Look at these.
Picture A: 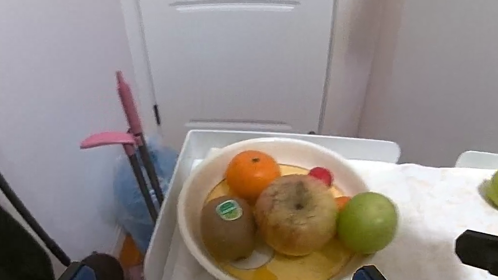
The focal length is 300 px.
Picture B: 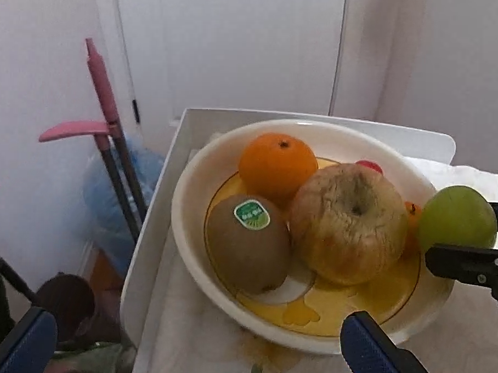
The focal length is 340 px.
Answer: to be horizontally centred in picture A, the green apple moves left.
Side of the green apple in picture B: right.
